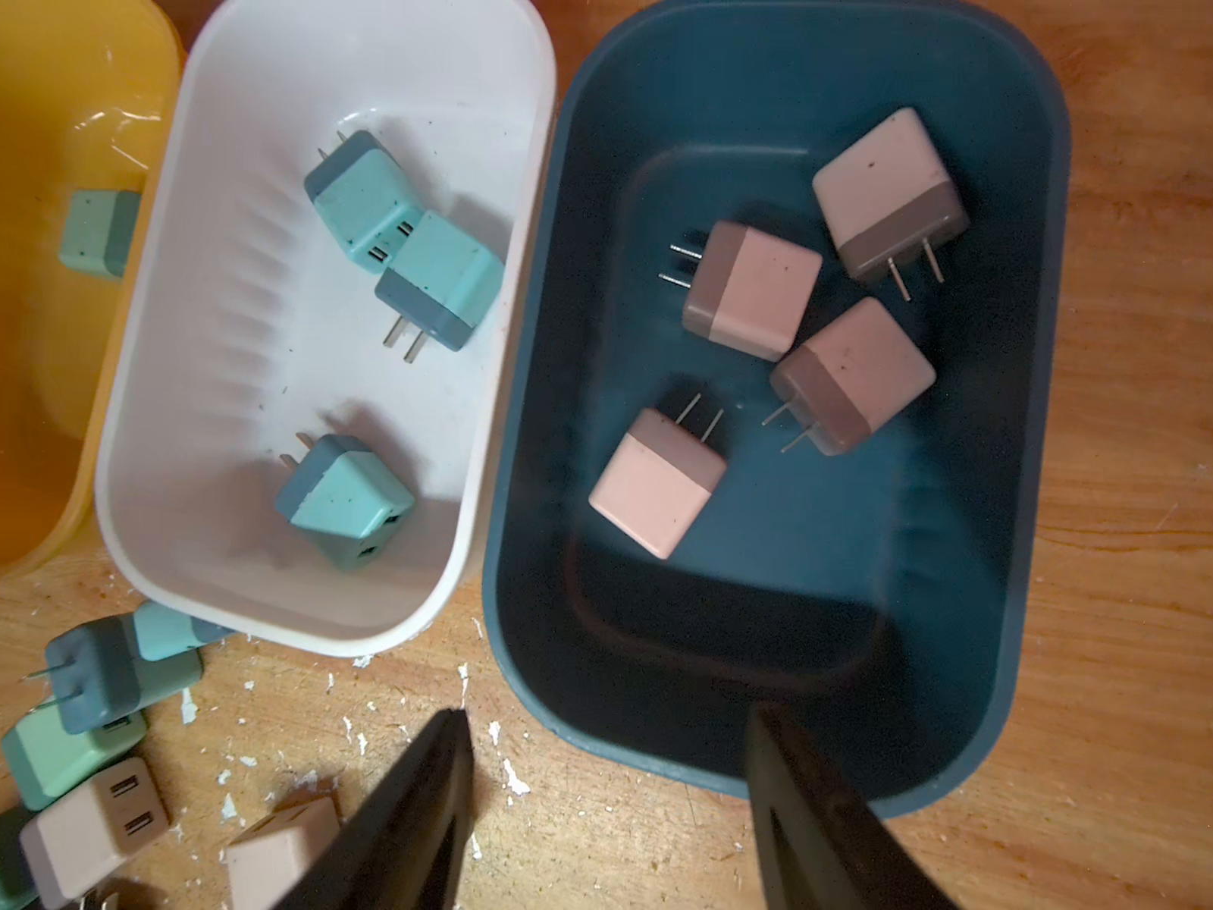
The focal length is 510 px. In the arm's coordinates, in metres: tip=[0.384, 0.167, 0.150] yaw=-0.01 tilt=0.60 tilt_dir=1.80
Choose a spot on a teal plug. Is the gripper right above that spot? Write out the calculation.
Teal plug: at (343, 497)
Where the gripper would land: (660, 604)
Gap right in the picture ≈ -0.138 m
Gap up in the picture ≈ 0.043 m
Picture right, in the arm's axes = (cos(yaw), sin(yaw)) = (cos(-0.01), sin(-0.01)) = (1.000, -0.010)
Picture up, in the arm's axes = (-sin(yaw), cos(yaw)) = (0.010, 1.000)
Move = gap right × picture right + gap up × picture up = -0.138 × (1.000, -0.010) + 0.043 × (0.010, 1.000) = (-0.138, 0.044) m
New position = tip + move = (0.384, 0.167) + (-0.138, 0.044) = (0.246, 0.211) m
Distance to move = √((-0.138)² + 0.044²) = 0.145 m
Lined up (within 0.02 m)? 0.145 ≥ 0.02, so no
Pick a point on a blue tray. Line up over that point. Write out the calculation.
Blue tray: at (838, 595)
Where the gripper would land: (660, 604)
Gap right in the picture ≈ 0.075 m
Gap up in the picture ≈ 0.005 m
Picture right, in the arm's axes = (cos(yaw), sin(yaw)) = (cos(-0.01), sin(-0.01)) = (1.000, -0.010)
Picture up, in the arm's axes = (-sin(yaw), cos(yaw)) = (0.010, 1.000)
Move = gap right × picture right + gap up × picture up = 0.075 × (1.000, -0.010) + 0.005 × (0.010, 1.000) = (0.075, 0.004) m
New position = tip + move = (0.384, 0.167) + (0.075, 0.004) = (0.459, 0.171) m
Distance to move = √(0.075² + 0.004²) = 0.075 m
Lined up before moving (within 0.02 m)? 0.075 ≥ 0.02, so no
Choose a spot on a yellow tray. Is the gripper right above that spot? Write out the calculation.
Yellow tray: at (35, 86)
Where the gripper would land: (660, 604)
Gap right in the picture ≈ -0.341 m
Gap up in the picture ≈ 0.253 m
Picture right, in the arm's axes = (cos(yaw), sin(yaw)) = (cos(-0.01), sin(-0.01)) = (1.000, -0.010)
Picture up, in the arm's axes = (-sin(yaw), cos(yaw)) = (0.010, 1.000)
Move = gap right × picture right + gap up × picture up = -0.341 × (1.000, -0.010) + 0.253 × (0.010, 1.000) = (-0.338, 0.256) m
New position = tip + move = (0.384, 0.167) + (-0.338, 0.256) = (0.046, 0.423) m
Distance to move = √((-0.338)² + 0.256²) = 0.424 m
Lined up (within 0.02 m)? 0.424 ≥ 0.02, so no
